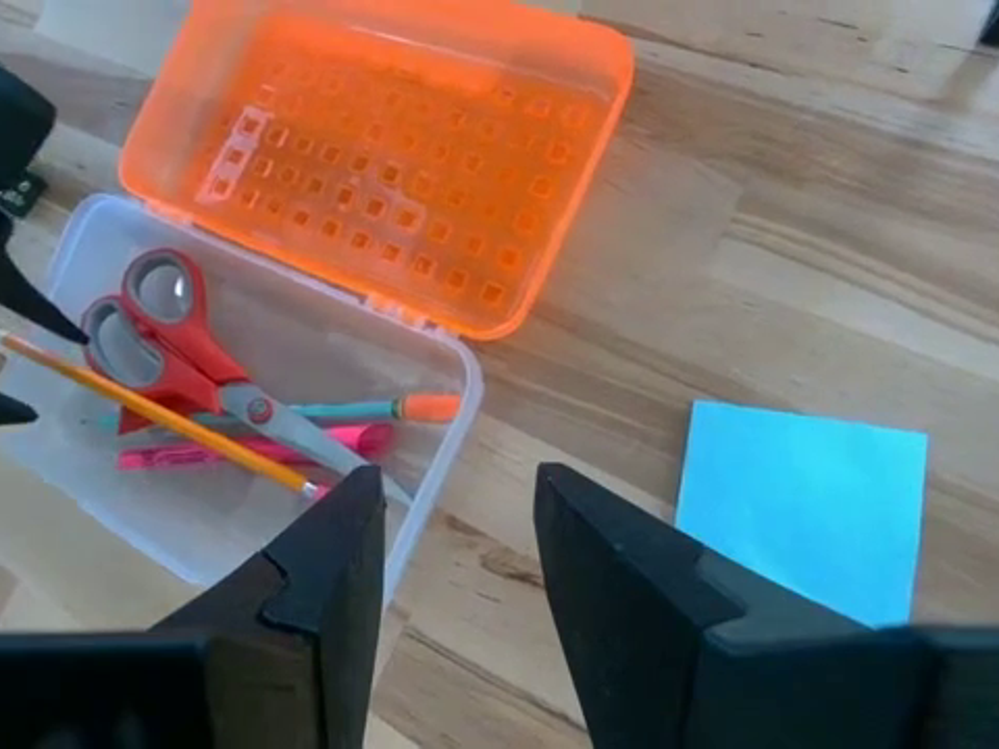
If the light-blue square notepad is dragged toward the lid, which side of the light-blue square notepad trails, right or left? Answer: right
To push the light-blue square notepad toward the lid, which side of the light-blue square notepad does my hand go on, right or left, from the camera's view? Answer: right
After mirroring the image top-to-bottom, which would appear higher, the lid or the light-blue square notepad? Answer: the light-blue square notepad
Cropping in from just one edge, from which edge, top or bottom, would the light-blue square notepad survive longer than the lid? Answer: top
